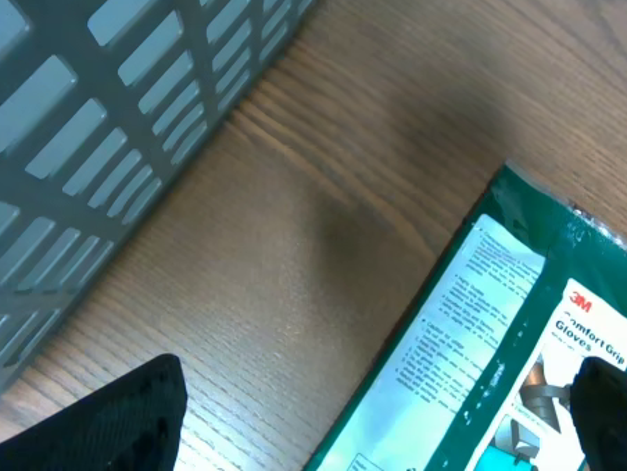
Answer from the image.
Relative to the end effector, the green glove pack falls on the right.
The remaining forward travel before the fingers are even with the green glove pack is 16 centimeters.
